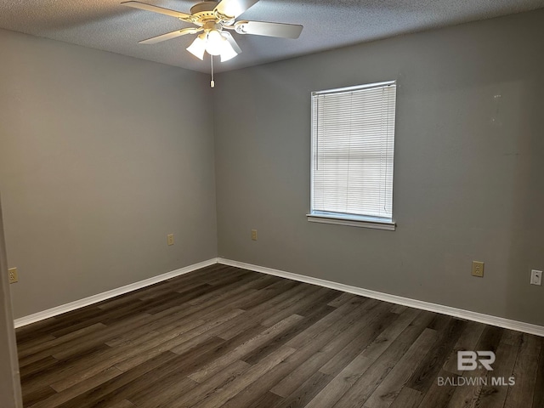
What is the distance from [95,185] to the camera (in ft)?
11.3

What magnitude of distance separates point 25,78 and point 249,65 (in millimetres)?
2145

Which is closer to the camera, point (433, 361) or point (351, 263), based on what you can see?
point (433, 361)

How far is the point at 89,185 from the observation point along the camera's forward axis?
3.41 m

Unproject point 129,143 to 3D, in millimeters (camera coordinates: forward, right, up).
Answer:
(3693, -1431, 611)

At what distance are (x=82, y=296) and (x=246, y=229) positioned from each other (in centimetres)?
187

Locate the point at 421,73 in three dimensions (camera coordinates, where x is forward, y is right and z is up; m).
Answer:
(3.09, 1.25, 1.10)

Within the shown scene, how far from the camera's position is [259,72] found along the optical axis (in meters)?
4.08

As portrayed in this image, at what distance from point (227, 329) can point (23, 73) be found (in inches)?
103

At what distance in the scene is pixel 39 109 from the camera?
120 inches

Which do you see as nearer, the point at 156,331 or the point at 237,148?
the point at 156,331

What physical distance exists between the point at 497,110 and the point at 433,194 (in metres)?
0.79

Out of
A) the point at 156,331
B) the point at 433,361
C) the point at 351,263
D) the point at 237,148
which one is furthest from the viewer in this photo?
the point at 237,148

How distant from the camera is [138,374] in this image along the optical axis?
2.33 metres

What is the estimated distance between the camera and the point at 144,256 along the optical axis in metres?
3.92

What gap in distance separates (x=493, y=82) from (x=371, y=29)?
1.02 m

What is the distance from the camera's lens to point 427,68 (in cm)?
305

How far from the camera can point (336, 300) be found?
137 inches

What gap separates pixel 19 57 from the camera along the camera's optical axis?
2.92 m

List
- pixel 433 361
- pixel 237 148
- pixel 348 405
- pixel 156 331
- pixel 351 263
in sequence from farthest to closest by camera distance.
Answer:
pixel 237 148 > pixel 351 263 > pixel 156 331 > pixel 433 361 > pixel 348 405

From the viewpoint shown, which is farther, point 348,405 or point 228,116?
point 228,116

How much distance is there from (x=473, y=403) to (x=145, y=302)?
2750mm

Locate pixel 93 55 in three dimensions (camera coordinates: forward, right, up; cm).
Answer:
(334, -163, 135)
